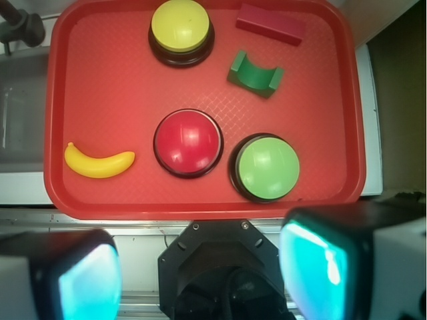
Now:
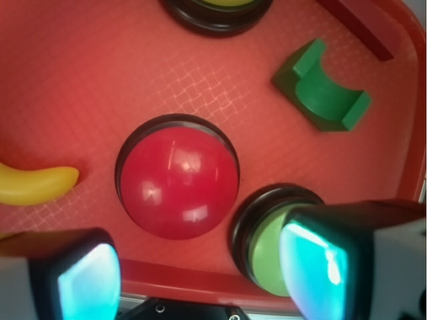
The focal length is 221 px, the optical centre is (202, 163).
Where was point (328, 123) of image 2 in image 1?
[265, 91]
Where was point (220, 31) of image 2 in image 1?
[191, 63]
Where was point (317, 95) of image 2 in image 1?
[254, 78]
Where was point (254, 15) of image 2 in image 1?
[206, 50]
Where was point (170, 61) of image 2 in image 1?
[169, 86]
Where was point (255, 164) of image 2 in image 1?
[231, 127]
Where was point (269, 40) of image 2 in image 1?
[219, 59]
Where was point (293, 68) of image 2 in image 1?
[231, 68]
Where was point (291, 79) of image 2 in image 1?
[233, 74]
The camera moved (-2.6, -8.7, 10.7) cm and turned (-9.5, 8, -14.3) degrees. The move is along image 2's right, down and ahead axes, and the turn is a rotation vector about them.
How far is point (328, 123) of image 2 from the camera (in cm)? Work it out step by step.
Match in image 1: (265, 91)
Lens distortion: small
With the camera's turn undone = (265, 91) rotated by (9.5, -8, 14.3) degrees = (257, 67)
Shift in x = 257 - 328 = -71 px
Pixels from centre = 257 - 202 = 55 px
Depth = (focal length × move right - pixels from centre × move ahead) / shift = (221 × (-2.6) - 55 × 10.7) / (-71) = (-574.6 - 588.5) / (-71) = -1163.1 / (-71) = 16.4 cm
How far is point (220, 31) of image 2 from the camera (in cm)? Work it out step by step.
Match in image 1: (191, 63)
Lens distortion: small
With the camera's turn undone = (191, 63) rotated by (9.5, -8, 14.3) degrees = (190, 10)
Shift in x = 190 - 220 = -30 px
Pixels from centre = 190 - 202 = -12 px
Depth = (focal length × move right - pixels from centre × move ahead) / shift = (221 × (-2.6) - (-12) × 10.7) / (-30) = (-574.6 - (-128.4)) / (-30) = -446.2 / (-30) = 14.9 cm
